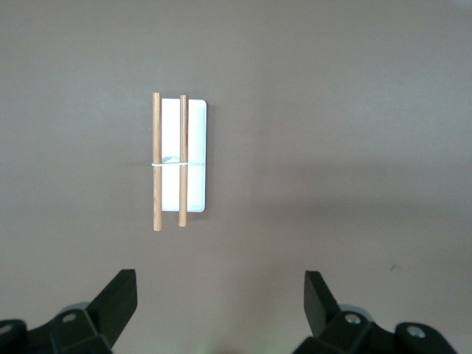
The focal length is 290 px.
> in my own camera frame should I move up or down so I'm pointing straight at the rack near (x=181, y=158)
up
> Which way should I jog the tool to line it up with the rack near (x=181, y=158), left or right?
left
> How far is the rack near (x=181, y=158) in front of your fingers, counting only the gripper's forward direction?
36.4 cm
